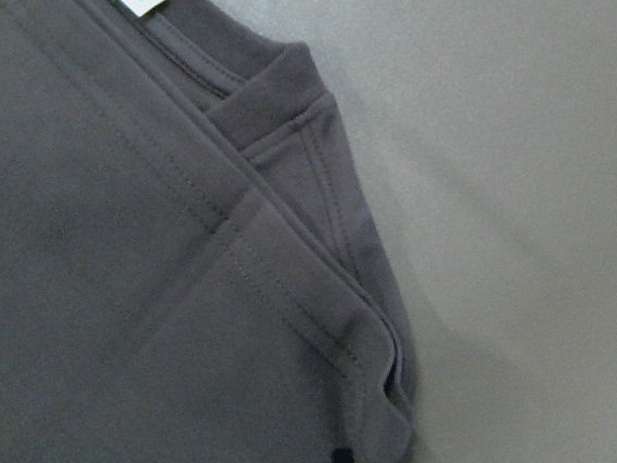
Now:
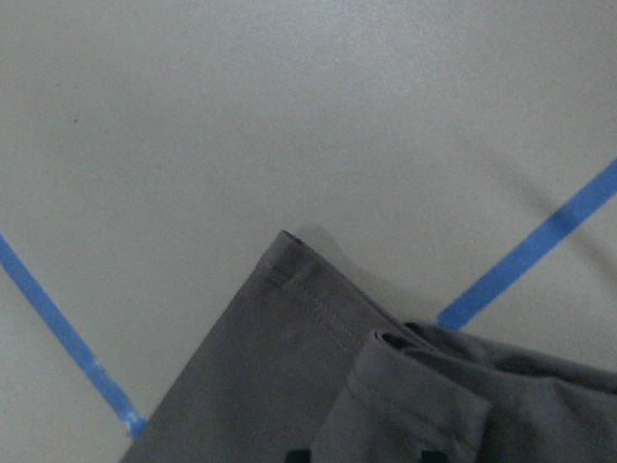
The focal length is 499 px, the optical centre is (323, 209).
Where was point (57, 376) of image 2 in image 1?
out of view
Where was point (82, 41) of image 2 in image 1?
out of view
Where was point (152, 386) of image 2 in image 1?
out of view
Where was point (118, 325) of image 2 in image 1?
out of view
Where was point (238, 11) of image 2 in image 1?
out of view
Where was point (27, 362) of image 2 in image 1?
out of view
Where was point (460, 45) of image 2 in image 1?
out of view
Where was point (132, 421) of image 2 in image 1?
out of view
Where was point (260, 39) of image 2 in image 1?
out of view
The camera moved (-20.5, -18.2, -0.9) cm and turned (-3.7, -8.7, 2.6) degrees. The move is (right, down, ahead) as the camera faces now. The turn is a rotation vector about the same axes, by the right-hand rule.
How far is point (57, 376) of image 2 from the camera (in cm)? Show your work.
Match in image 1: out of view, so can't triangulate
Depth ~ 24.3 cm
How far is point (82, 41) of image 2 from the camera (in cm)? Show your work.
Match in image 1: out of view, so can't triangulate
Depth ~ 24.7 cm
